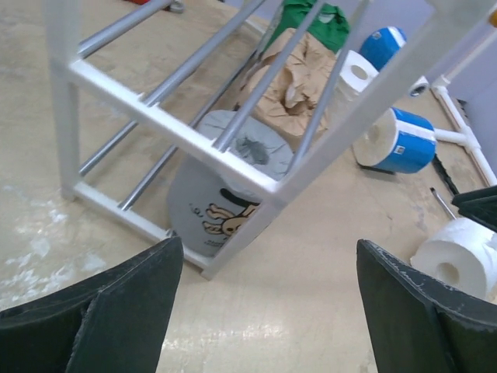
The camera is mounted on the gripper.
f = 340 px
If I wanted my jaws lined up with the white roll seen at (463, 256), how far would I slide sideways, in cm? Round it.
Close to 26 cm right.
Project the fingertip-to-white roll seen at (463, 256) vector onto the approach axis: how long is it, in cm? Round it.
The white roll seen at (463, 256): 16 cm.
